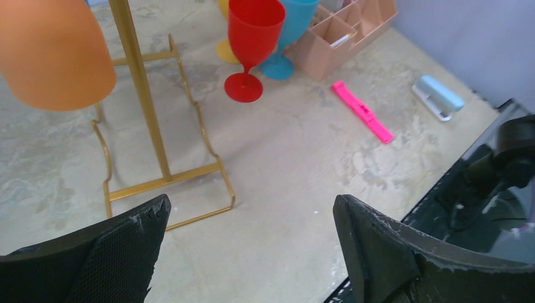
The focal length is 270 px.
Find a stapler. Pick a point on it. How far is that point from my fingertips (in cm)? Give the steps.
Where the fingertips would meet: at (257, 200), depth: about 14.8 cm
Stapler: at (443, 102), depth: about 55.6 cm
Ahead = object depth - fingertip depth = 55.6 - 14.8 = 40.8 cm
Right of the fingertips: about 36.3 cm
Down from the fingertips: about -13.2 cm
Distance = sqrt(ahead^2 + right^2 + down^2) = sqrt(40.8^2 + 36.3^2 + (-13.2)^2) = 56.2 cm
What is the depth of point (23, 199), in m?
0.359
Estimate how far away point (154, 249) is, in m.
0.128
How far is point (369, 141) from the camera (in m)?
0.512
